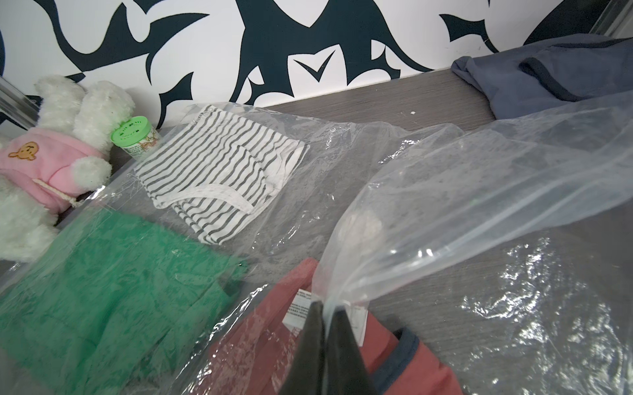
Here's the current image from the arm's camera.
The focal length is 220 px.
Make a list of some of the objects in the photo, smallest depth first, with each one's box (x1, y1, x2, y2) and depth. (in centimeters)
- green cloth: [0, 208, 246, 395], 26.8 cm
- striped shirt: [135, 105, 309, 244], 36.6 cm
- dark blue cloth: [451, 34, 633, 119], 38.7 cm
- green lid container: [110, 116, 152, 148], 39.3 cm

